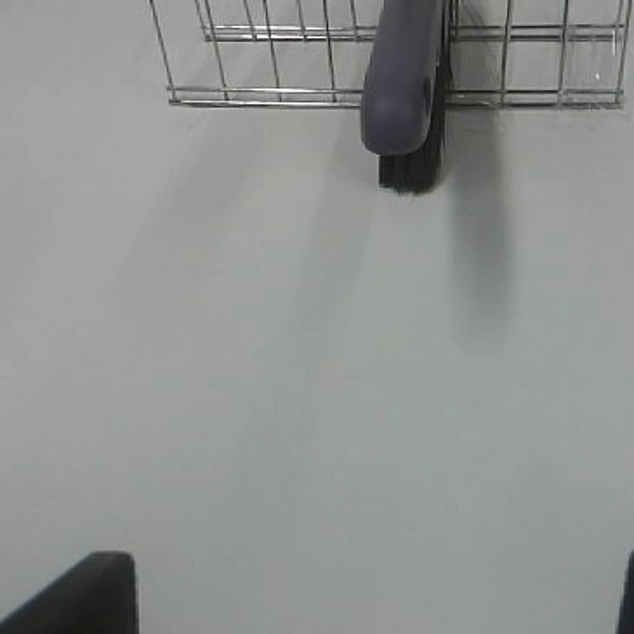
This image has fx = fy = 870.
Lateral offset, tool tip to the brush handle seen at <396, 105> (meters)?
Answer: right by 0.014 m
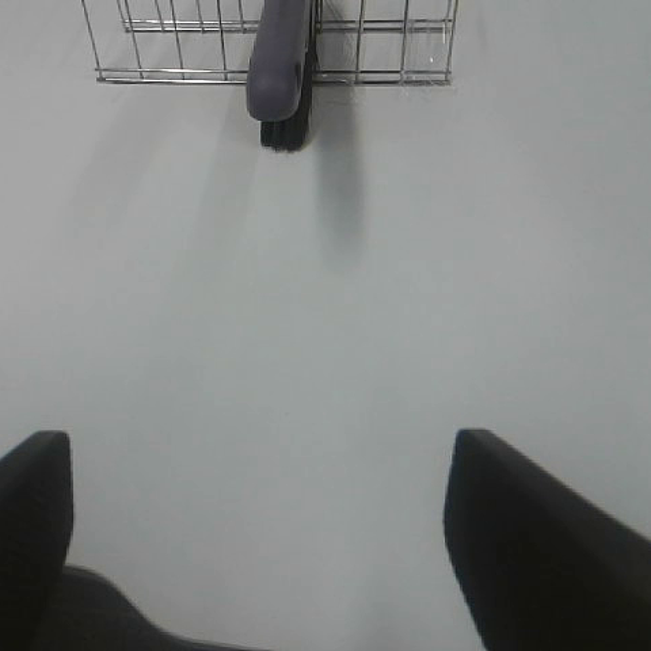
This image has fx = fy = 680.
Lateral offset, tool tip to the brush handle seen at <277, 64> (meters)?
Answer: right by 0.015 m
